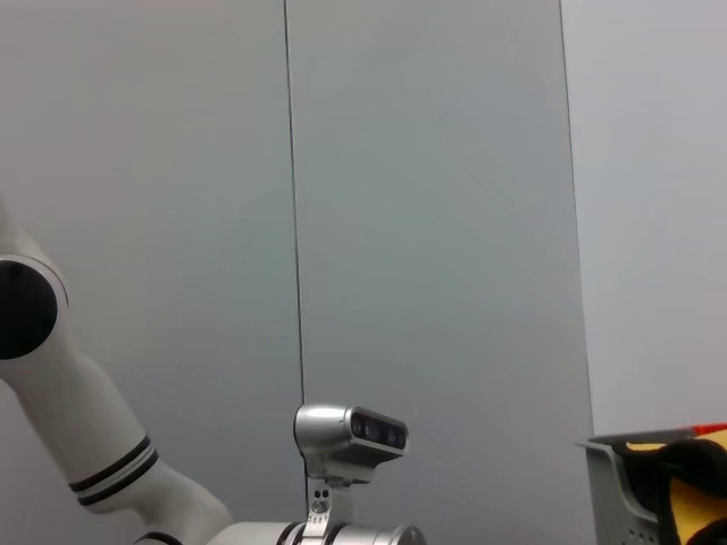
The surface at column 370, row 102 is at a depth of 890 millimetres.
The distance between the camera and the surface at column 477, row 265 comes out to 919 millimetres.
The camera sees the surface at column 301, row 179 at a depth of 845 millimetres.
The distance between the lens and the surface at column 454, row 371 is 890 millimetres.
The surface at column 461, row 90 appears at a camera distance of 939 millimetres.
